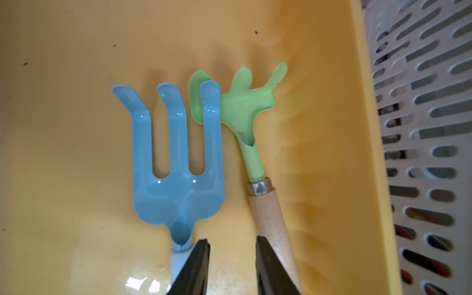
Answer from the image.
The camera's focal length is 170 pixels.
Query: Scanning the image from left to right, is the light blue hand rake passed before the wooden handle? Return JSON.
Result: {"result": "yes"}
Query: If the light blue hand rake is to end up where the wooden handle is now, must it go left or right in the camera view? Return JSON.
Result: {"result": "right"}
